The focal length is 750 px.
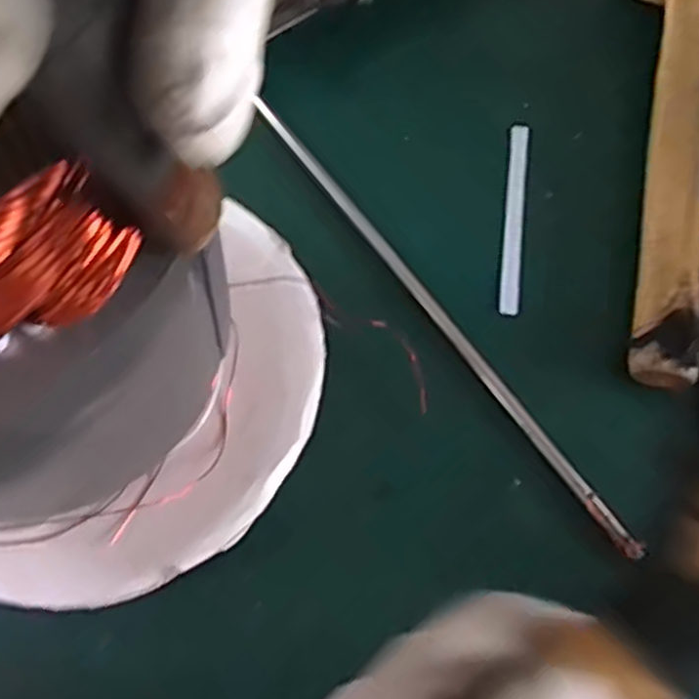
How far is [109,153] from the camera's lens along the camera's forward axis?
0.125 m

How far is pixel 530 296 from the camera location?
354 mm

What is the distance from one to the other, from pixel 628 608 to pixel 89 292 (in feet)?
0.474

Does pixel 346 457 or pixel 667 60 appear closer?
pixel 346 457

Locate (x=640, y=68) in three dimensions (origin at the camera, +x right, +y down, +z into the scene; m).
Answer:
(0.154, -0.150, 0.411)

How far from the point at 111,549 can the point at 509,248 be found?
22.4 cm

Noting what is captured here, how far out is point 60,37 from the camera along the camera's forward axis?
0.093 meters

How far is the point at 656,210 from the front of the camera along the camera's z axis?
35.8 centimetres

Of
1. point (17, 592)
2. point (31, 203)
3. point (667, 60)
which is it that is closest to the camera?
point (31, 203)

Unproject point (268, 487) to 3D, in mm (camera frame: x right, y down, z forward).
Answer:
(-32, 55, 298)

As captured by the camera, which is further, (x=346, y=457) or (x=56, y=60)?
(x=346, y=457)

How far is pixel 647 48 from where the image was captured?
0.418 metres

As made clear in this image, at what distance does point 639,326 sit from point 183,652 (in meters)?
0.232

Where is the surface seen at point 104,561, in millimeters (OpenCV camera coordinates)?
(-95, 82, 285)

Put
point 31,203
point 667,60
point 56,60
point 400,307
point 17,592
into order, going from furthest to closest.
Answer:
point 667,60, point 400,307, point 17,592, point 31,203, point 56,60

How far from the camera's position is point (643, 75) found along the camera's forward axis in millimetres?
408

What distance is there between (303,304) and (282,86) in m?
0.136

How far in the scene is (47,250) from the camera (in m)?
0.164

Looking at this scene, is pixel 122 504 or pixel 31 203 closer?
pixel 31 203

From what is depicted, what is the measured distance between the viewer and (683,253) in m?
0.343

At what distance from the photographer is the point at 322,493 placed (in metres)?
0.313

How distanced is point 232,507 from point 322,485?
0.041 meters

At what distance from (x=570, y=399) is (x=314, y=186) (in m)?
0.151
